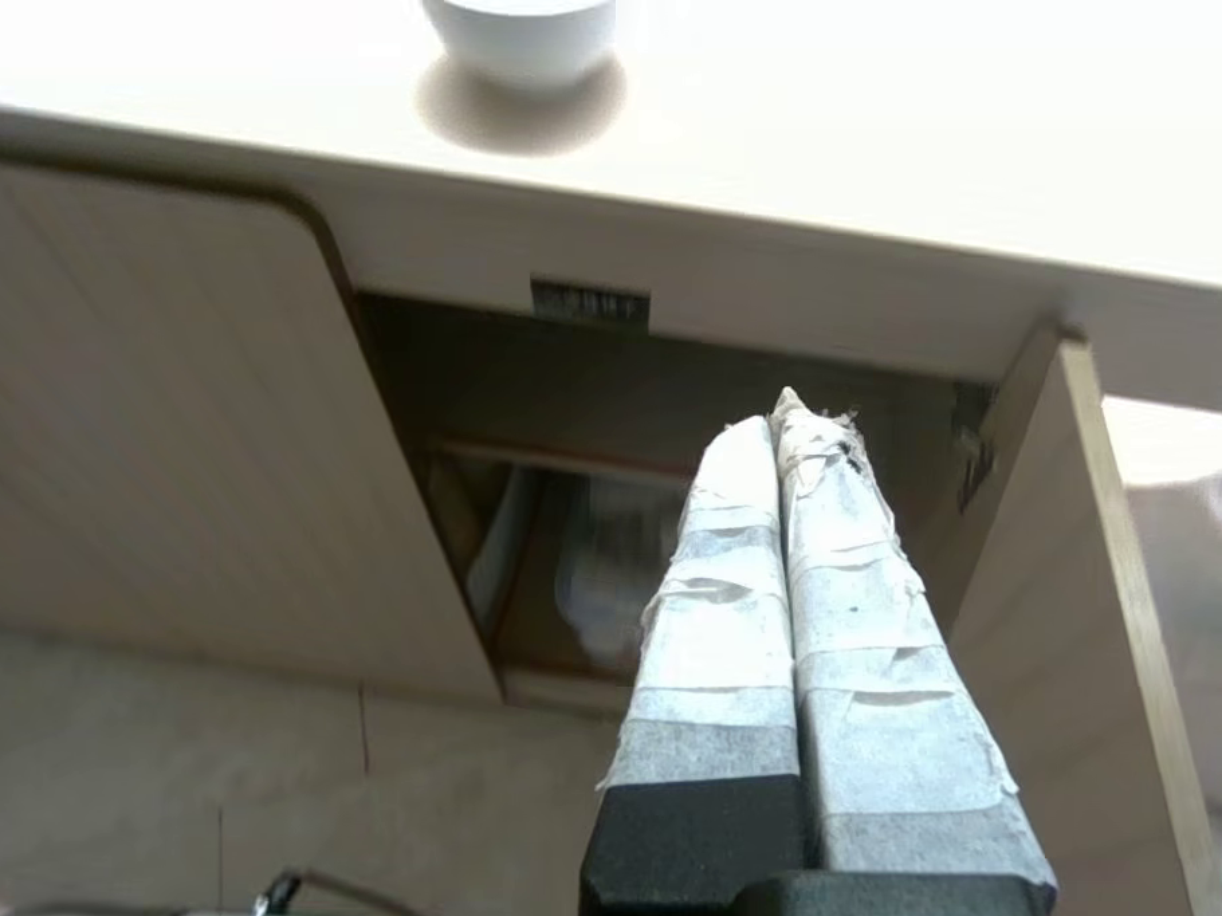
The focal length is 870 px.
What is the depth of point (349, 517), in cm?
72.1
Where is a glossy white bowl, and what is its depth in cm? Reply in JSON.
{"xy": [531, 42], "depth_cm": 38.7}
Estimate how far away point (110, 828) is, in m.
1.090
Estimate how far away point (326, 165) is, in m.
0.408
